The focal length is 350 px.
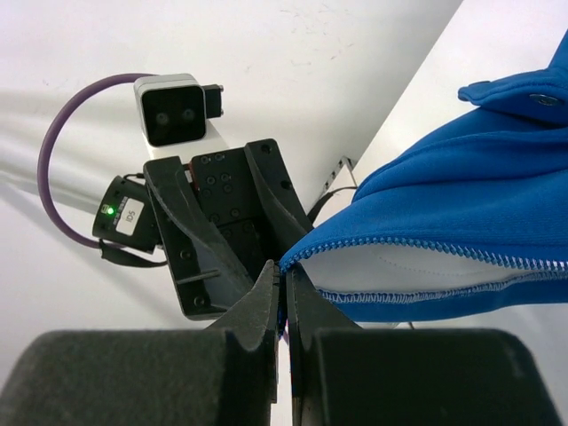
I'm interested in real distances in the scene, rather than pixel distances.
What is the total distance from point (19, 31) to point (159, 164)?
2.314 ft

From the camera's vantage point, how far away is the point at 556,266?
12.1 centimetres

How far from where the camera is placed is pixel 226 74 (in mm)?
687

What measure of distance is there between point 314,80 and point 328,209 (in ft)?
0.837

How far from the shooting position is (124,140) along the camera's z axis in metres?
0.769

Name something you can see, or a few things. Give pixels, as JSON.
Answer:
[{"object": "zipper", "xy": [423, 244]}]

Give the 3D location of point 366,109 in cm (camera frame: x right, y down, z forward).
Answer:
(17.4, -21.7, 71.2)

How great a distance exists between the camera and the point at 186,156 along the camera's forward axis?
0.239 m

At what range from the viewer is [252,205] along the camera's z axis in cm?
21.8

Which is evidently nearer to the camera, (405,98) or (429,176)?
(429,176)

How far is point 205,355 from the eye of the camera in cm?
3.3

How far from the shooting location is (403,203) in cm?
14.9

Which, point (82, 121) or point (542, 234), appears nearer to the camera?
point (542, 234)

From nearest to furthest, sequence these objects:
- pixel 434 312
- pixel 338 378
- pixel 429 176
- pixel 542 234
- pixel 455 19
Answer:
pixel 338 378 < pixel 542 234 < pixel 429 176 < pixel 434 312 < pixel 455 19

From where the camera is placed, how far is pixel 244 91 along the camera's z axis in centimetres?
70.3

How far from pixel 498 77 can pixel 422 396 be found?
0.459 meters

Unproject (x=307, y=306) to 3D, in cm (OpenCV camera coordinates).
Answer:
(0.7, 2.5, 9.4)

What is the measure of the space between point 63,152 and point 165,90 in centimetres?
70.8
